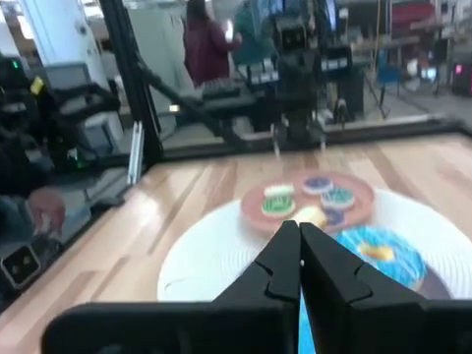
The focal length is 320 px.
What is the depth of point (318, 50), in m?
0.556
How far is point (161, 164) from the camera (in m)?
0.771
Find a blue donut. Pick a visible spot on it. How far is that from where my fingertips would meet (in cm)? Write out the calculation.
Where the fingertips would meet: pixel (298, 233), depth ≈ 10.9 cm
Blue donut: pixel (405, 268), depth ≈ 24.9 cm
Ahead = object depth − fingertip depth = 24.9 − 10.9 = 14.0 cm
Right of the fingertips ≈ 9.8 cm
Down from the fingertips ≈ 5.1 cm
Distance = √(ahead² + right² + down²) = √(14.0² + 9.8² + 5.1²) = 17.8 cm
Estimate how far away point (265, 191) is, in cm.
51.8
